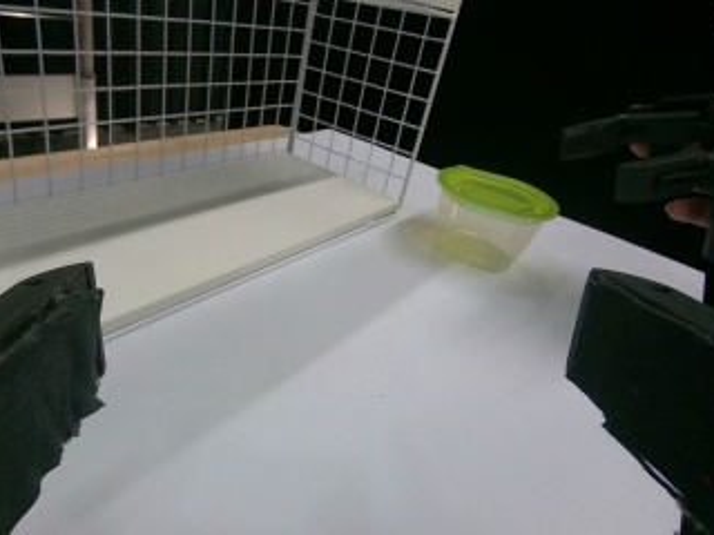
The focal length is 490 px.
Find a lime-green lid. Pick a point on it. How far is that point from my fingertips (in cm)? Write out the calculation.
Where the fingertips would meet: at (331, 299), depth ≈ 11.4 cm
Lime-green lid: at (507, 206), depth ≈ 40.3 cm
Ahead = object depth - fingertip depth = 40.3 - 11.4 = 28.9 cm
Right of the fingertips ≈ 17.2 cm
Down from the fingertips ≈ -5.9 cm
Straight-line distance = sqrt(ahead^2 + right^2 + down^2) = sqrt(28.9^2 + 17.2^2 + (-5.9)^2) = 34.1 cm
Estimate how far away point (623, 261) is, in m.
0.493
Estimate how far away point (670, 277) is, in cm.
48.0
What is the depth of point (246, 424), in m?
0.236
